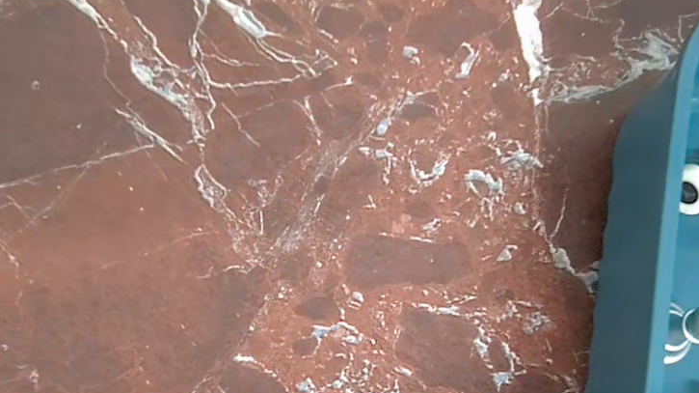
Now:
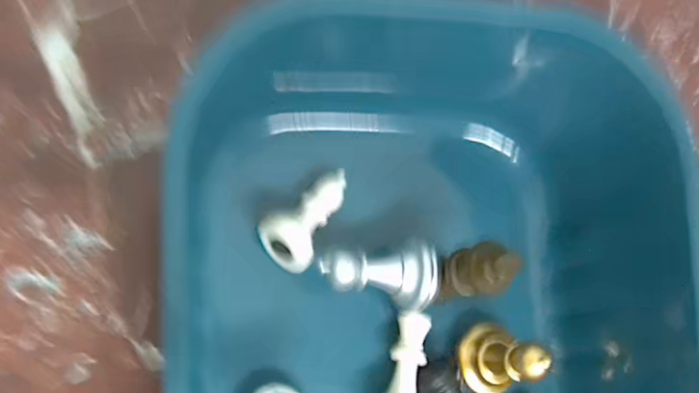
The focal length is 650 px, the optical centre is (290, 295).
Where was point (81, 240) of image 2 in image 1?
[520, 155]
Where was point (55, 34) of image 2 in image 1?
[524, 1]
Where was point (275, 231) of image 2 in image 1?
[689, 176]
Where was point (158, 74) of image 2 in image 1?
[596, 43]
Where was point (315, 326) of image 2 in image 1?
[697, 264]
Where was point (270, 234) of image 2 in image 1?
[686, 177]
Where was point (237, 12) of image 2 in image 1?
[663, 9]
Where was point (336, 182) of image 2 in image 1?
out of view
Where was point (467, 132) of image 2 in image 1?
out of view
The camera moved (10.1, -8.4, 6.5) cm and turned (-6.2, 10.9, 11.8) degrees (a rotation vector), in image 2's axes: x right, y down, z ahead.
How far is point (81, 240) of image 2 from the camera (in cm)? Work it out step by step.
In image 1: (520, 155)
Lens distortion: small, but non-square pixels can throw off triangulation
Estimated depth ≈ 22.1 cm
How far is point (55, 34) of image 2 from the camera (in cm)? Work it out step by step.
In image 1: (524, 1)
Lens distortion: small, but non-square pixels can throw off triangulation
Estimated depth ≈ 22.3 cm
